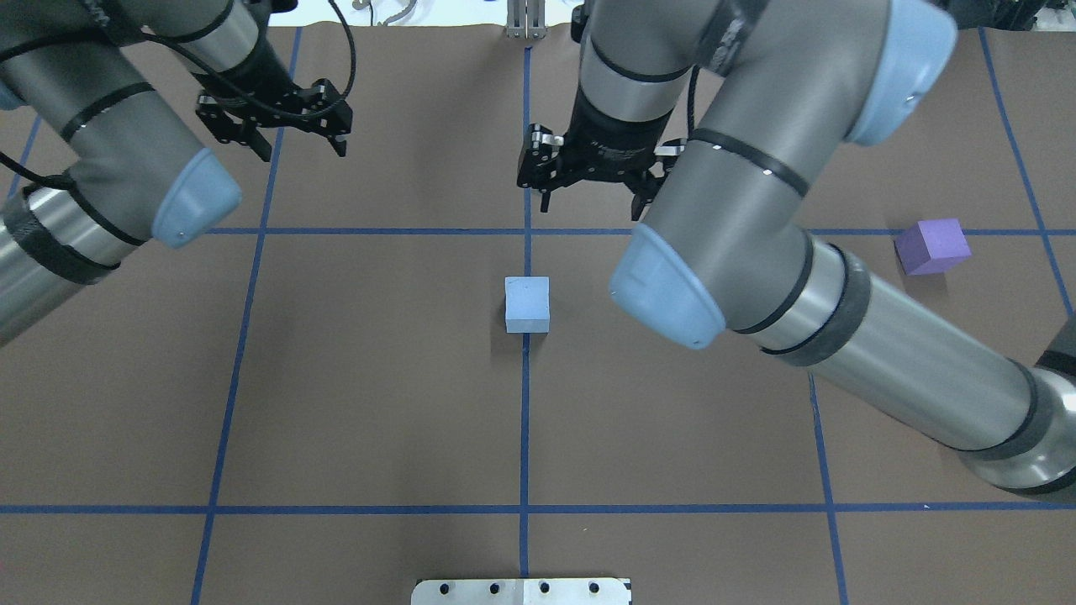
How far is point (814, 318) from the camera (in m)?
0.346
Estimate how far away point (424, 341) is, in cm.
83.2
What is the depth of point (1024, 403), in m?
0.399
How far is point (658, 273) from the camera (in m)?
0.331
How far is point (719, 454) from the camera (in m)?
0.788
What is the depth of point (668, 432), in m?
0.794
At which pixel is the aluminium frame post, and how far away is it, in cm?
(525, 18), 99.2 cm
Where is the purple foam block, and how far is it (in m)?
(929, 245), 0.833 m
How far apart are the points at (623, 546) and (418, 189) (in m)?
0.599
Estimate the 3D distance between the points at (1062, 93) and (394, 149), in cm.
113.1
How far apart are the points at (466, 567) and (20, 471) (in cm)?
59.2
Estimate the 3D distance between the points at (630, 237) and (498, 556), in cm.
48.6
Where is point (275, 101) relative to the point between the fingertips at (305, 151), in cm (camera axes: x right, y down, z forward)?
1.9, -1.8, -12.1
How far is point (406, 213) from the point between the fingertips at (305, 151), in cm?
22.9
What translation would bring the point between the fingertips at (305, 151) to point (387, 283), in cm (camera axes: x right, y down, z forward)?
5.1, 15.0, 17.3
